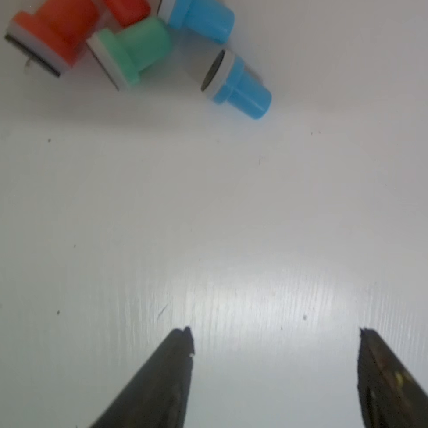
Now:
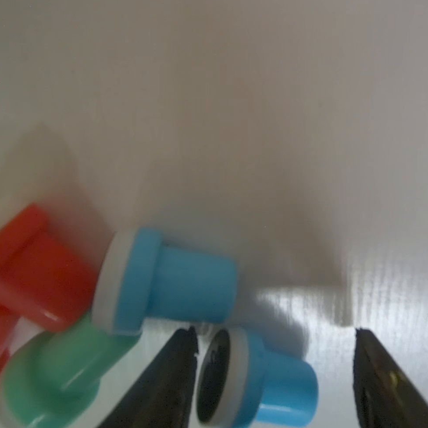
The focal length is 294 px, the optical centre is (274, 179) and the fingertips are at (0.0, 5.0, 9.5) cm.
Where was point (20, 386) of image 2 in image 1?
[112, 42]
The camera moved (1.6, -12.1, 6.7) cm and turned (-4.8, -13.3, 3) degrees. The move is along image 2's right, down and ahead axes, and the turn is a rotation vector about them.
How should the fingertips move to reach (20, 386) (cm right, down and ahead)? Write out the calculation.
In image 1: (112, 42)
Lens distortion: small
With the camera's turn undone = (112, 42) rotated by (4.8, 13.3, -3) degrees = (181, 32)
Shift in y = 32 - 386 = -354 px
Pixels from centre = 32 - 179 = -147 px
Depth = (focal length · move down - pixels from centre · move ahead) / shift = (294 · (-12.1) - (-147) · 6.7) / (-354) = (-3557.4 - (-984.9)) / (-354) = -2572.5 / (-354) = 7.3 cm
Right of the camera ≈ -6.3 cm
Down from the camera ≈ 4.8 cm
Offset = (right, down, depth) - fingertips = (-6.3, 4.8, 7.3) - (0.0, 5.0, 9.5) = (-6.3, -0.2, -2.2) cm
Would the fingertips close on that exact spot? no
